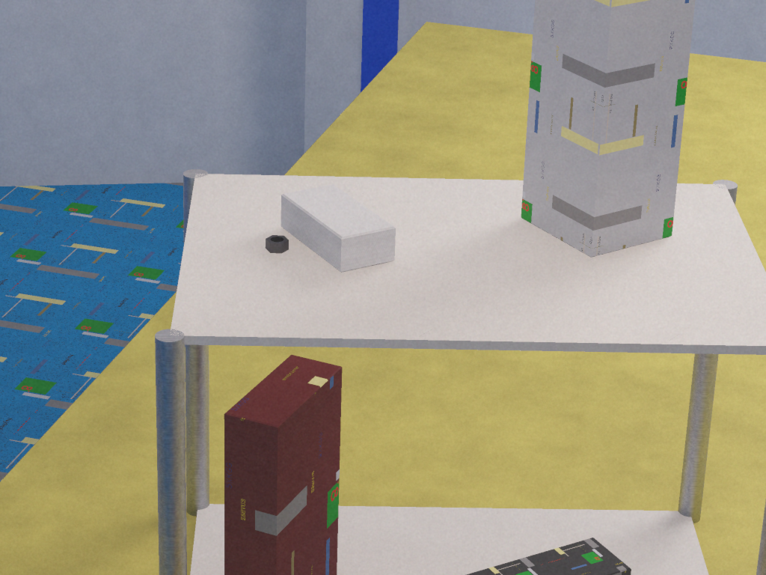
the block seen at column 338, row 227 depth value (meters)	1.26
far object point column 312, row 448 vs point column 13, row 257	point column 13, row 257
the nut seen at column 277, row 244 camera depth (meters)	1.28
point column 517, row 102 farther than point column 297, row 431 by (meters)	1.02
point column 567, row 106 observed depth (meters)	1.28
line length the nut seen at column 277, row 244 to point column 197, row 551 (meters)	0.28
